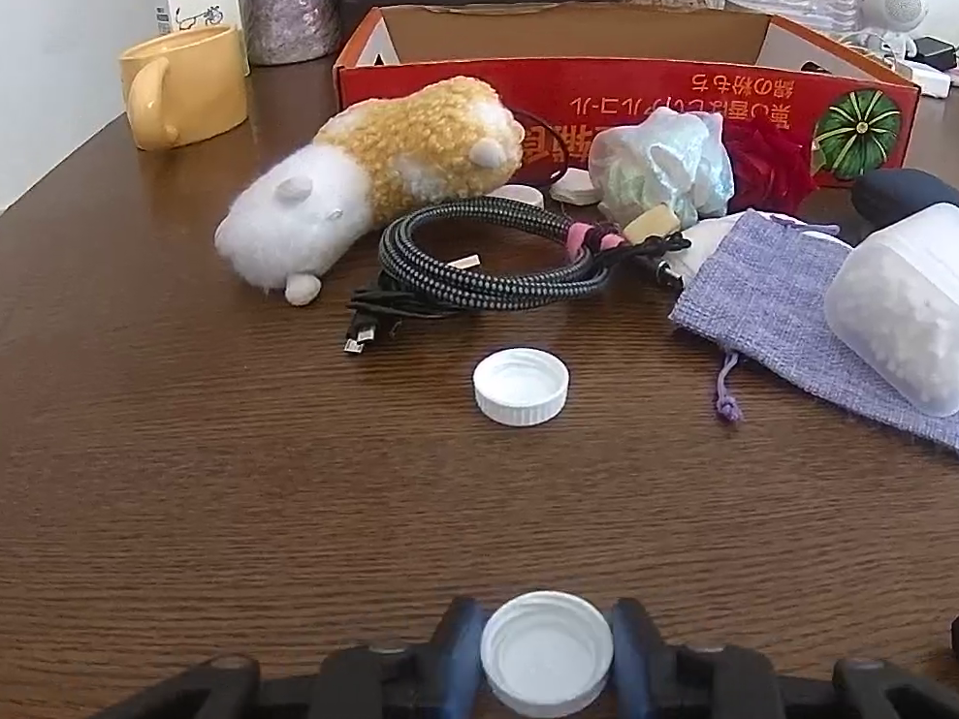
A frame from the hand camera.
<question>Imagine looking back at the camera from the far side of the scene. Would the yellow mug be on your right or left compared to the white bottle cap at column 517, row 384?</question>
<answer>right</answer>
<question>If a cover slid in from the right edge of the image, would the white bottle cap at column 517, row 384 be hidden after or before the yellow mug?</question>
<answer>before</answer>
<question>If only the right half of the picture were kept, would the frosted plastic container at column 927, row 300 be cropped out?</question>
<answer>no</answer>
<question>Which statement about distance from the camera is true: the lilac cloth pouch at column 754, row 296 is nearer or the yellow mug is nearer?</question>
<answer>the lilac cloth pouch is nearer</answer>
